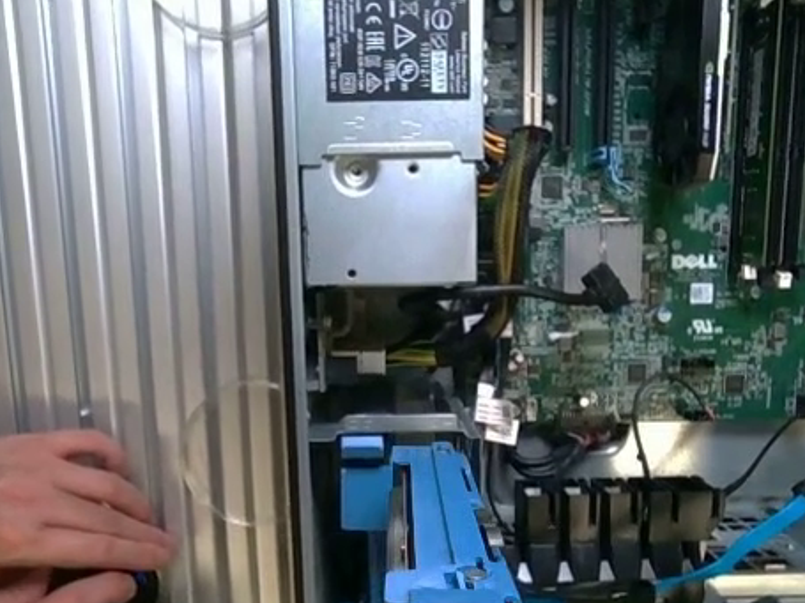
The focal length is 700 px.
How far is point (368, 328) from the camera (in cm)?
34.5
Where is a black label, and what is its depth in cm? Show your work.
Pixel: (398, 22)
Edge pixels: (326, 35), (469, 35)
Span in pixels = 469 - 326 = 143 px
Physical span ≈ 5.0 cm
Distance = focal length × physical span / span in pixels = 700 × 5.0 / 143 = 24.5 cm
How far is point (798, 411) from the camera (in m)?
0.379
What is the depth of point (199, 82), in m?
0.405
